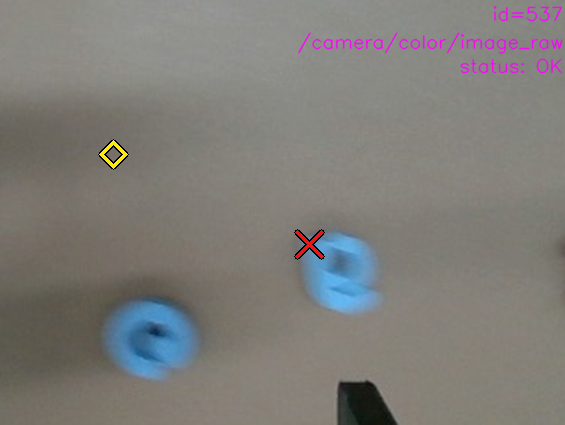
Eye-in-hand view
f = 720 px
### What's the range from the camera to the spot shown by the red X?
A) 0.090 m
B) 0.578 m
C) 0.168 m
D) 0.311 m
D)

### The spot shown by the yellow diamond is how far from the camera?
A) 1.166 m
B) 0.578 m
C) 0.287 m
C)

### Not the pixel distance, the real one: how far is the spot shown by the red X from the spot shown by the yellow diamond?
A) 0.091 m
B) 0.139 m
A)

